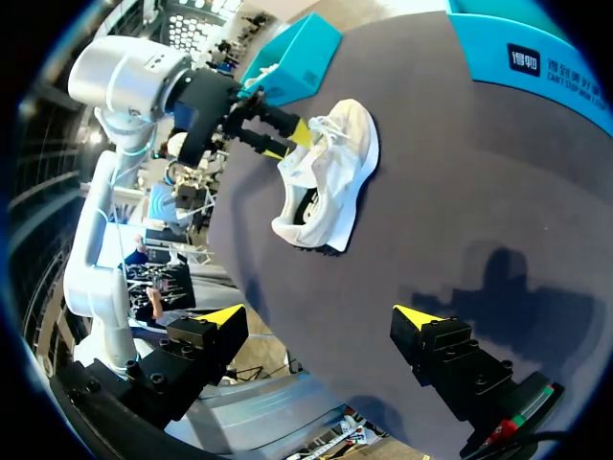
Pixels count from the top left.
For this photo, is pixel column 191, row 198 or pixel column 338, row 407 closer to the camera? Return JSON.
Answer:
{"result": "pixel column 338, row 407"}
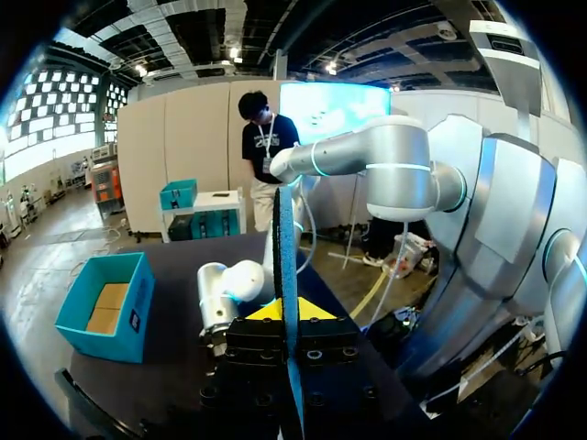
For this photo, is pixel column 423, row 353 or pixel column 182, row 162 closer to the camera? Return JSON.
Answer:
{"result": "pixel column 423, row 353"}
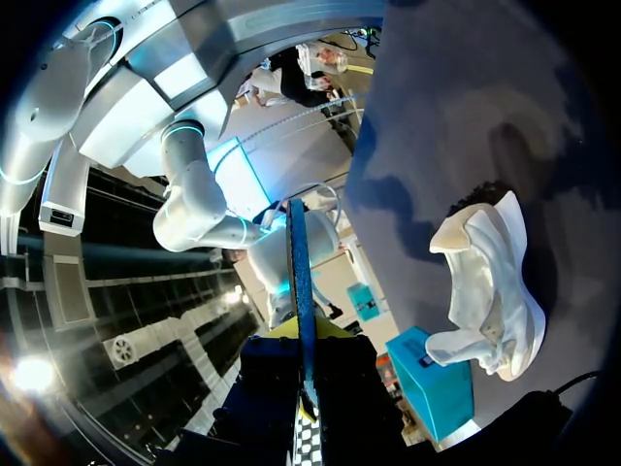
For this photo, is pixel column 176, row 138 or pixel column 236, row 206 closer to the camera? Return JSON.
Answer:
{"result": "pixel column 176, row 138"}
